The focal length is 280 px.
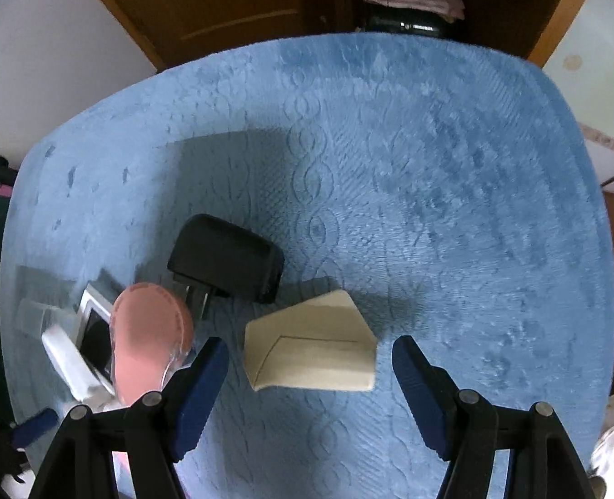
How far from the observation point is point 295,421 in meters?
0.13

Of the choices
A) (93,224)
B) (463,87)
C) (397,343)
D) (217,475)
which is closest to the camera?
(397,343)

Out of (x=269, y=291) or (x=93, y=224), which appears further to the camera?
(x=93, y=224)

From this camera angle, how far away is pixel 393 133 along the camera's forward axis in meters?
0.15

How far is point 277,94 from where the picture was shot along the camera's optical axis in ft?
0.54

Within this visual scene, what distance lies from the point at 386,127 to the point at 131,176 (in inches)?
6.98

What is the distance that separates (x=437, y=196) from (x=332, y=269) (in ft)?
0.23

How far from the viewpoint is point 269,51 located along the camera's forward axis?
0.17m

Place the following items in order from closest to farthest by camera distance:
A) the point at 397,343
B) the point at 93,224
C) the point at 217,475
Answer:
1. the point at 397,343
2. the point at 217,475
3. the point at 93,224

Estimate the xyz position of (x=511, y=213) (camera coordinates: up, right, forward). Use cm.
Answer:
(2.3, 11.7, 13.0)

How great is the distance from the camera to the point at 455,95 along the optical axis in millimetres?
147

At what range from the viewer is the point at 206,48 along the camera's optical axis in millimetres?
943

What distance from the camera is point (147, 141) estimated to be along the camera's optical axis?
17.6 centimetres

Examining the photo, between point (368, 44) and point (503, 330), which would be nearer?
point (503, 330)

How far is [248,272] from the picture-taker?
0.12 m

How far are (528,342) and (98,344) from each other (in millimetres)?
256

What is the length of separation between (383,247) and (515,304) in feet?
0.27

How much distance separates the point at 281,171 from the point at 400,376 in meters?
0.12

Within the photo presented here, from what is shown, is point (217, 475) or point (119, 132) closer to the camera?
point (217, 475)

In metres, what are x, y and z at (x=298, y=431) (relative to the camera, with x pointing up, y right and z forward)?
(-0.097, -0.005, 0.127)

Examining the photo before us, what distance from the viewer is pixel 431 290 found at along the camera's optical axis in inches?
5.14

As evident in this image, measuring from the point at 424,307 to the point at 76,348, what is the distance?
0.645 feet

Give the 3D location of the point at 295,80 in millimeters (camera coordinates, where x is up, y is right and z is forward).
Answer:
(115, -8, 166)
